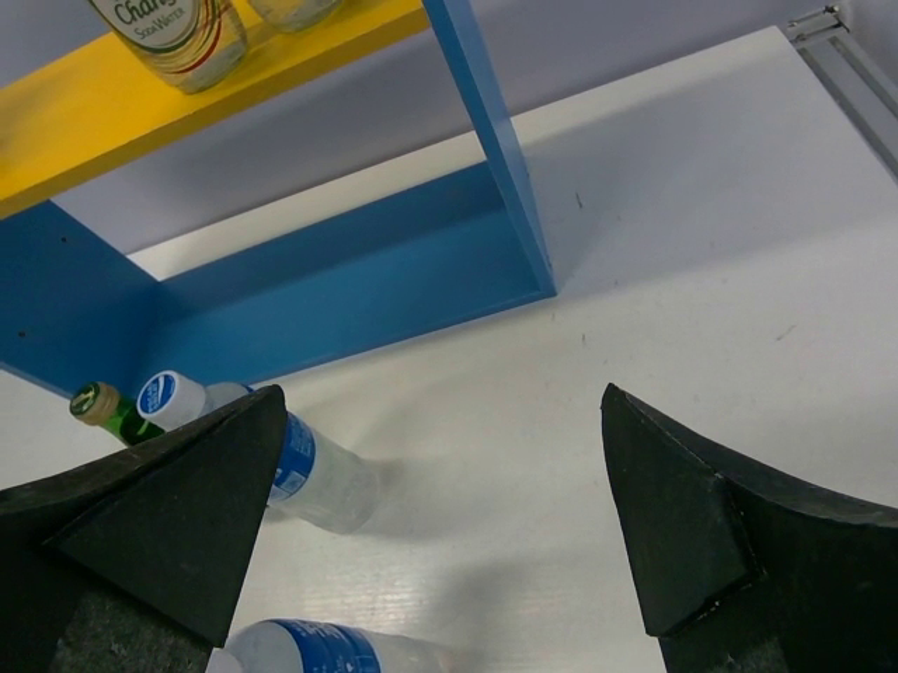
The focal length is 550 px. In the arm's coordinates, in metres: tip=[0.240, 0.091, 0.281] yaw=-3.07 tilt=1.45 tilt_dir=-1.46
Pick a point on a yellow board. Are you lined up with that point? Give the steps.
Yellow board: at (91, 111)
Where the gripper would land, going straight down: (606, 569)
Gap right in the image ≈ -0.276 m
Gap up in the image ≈ 0.273 m
Image right, in the arm's axes = (cos(yaw), sin(yaw)) = (cos(-3.07), sin(-3.07)) = (-0.997, -0.072)
Image up, in the arm's axes = (-sin(yaw), cos(yaw)) = (0.072, -0.997)
Move = gap right × image right + gap up × image up = -0.276 × (-0.997, -0.072) + 0.273 × (0.072, -0.997) = (0.295, -0.252) m
Target = tip + move = (0.240, 0.091) + (0.295, -0.252) = (0.535, -0.161) m
Distance to move = √(0.295² + (-0.252)²) = 0.388 m
Lined up (within 0.02 m)? 0.388 ≥ 0.02, so no
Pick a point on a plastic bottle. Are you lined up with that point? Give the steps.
Plastic bottle: at (326, 484)
Where the gripper would land, going straight down: (606, 569)
Gap right in the image ≈ -0.178 m
Gap up in the image ≈ 0.056 m
Image right, in the arm's axes = (cos(yaw), sin(yaw)) = (cos(-3.07), sin(-3.07)) = (-0.997, -0.072)
Image up, in the arm's axes = (-sin(yaw), cos(yaw)) = (0.072, -0.997)
Move = gap right × image right + gap up × image up = -0.178 × (-0.997, -0.072) + 0.056 × (0.072, -0.997) = (0.181, -0.043) m
Target = tip + move = (0.240, 0.091) + (0.181, -0.043) = (0.421, 0.048) m
Distance to move = √(0.181² + (-0.043)²) = 0.186 m
Lined up (within 0.02 m)? 0.186 ≥ 0.02, so no
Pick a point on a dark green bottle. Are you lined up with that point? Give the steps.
Dark green bottle: at (98, 405)
Where the gripper would land, going straight down: (606, 569)
Gap right in the image ≈ -0.287 m
Gap up in the image ≈ 0.087 m
Image right, in the arm's axes = (cos(yaw), sin(yaw)) = (cos(-3.07), sin(-3.07)) = (-0.997, -0.072)
Image up, in the arm's axes = (-sin(yaw), cos(yaw)) = (0.072, -0.997)
Move = gap right × image right + gap up × image up = -0.287 × (-0.997, -0.072) + 0.087 × (0.072, -0.997) = (0.292, -0.066) m
Target = tip + move = (0.240, 0.091) + (0.292, -0.066) = (0.532, 0.025) m
Distance to move = √(0.292² + (-0.066)²) = 0.299 m
Lined up (within 0.02 m)? 0.299 ≥ 0.02, so no
